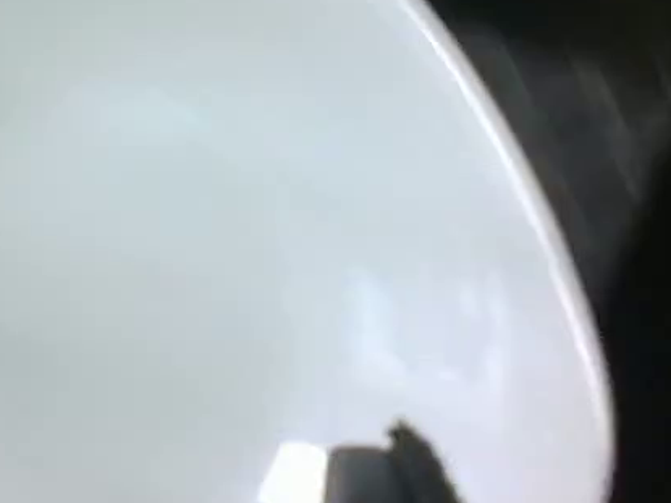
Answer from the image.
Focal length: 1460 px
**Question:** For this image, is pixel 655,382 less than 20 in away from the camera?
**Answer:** yes

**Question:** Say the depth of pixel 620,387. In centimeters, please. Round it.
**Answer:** 23 cm

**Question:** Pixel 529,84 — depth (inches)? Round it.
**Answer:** 9 in

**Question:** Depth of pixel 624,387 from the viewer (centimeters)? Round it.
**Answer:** 23 cm

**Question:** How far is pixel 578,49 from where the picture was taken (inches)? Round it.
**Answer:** 9 in

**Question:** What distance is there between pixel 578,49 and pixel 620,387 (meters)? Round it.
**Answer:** 0.05 m

